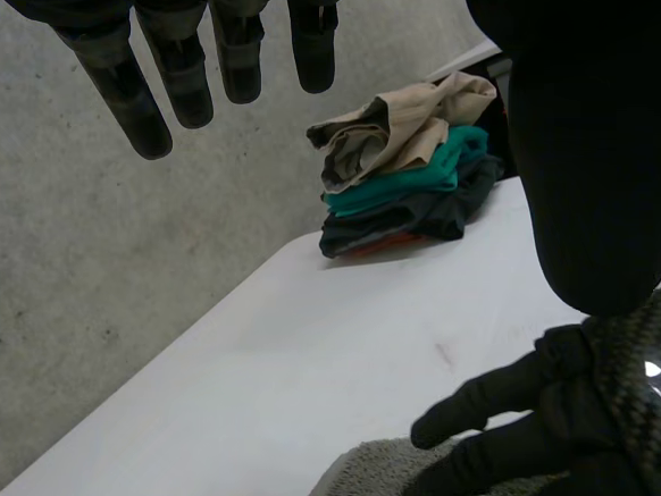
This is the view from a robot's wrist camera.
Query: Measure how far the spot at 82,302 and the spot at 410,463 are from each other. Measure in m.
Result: 0.565 m
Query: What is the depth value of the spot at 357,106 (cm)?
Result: 129.3 cm
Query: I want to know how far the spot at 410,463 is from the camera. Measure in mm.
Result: 246 mm
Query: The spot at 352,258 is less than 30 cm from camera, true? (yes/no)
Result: no
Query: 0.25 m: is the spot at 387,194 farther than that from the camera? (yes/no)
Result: yes
